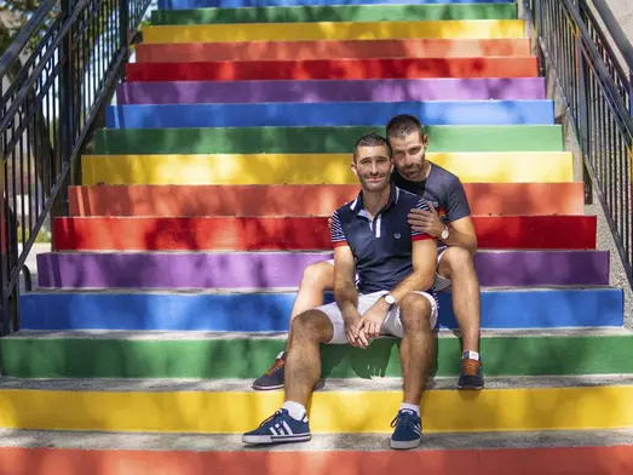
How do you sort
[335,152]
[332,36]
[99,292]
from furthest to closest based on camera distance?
[332,36]
[335,152]
[99,292]

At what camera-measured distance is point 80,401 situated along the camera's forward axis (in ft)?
11.9

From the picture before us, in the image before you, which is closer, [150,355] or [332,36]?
[150,355]

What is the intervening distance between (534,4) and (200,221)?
3375 millimetres

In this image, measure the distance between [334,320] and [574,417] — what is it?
3.60 feet

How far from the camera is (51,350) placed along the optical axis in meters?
3.90

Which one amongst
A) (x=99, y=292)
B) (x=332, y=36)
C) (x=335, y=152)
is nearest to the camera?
(x=99, y=292)

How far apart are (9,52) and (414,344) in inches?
93.3

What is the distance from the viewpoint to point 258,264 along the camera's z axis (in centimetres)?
439

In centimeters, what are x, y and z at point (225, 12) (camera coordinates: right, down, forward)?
(-78, -193, 723)

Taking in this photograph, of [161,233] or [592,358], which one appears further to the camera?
[161,233]

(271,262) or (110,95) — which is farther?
(110,95)

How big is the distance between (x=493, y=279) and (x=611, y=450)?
4.04ft

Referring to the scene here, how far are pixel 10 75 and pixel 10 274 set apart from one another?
451cm

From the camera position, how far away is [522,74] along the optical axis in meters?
6.24

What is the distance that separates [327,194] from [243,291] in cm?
99

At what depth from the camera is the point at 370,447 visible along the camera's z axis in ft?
10.9

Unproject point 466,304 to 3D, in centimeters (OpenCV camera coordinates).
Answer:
(66, 29, 368)

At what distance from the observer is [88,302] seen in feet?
13.7

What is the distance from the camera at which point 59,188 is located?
4.91 metres

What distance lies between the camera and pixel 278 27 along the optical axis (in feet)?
22.7

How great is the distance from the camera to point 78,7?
503 cm

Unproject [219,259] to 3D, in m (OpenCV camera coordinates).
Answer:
(-0.51, 0.12, 4.42)
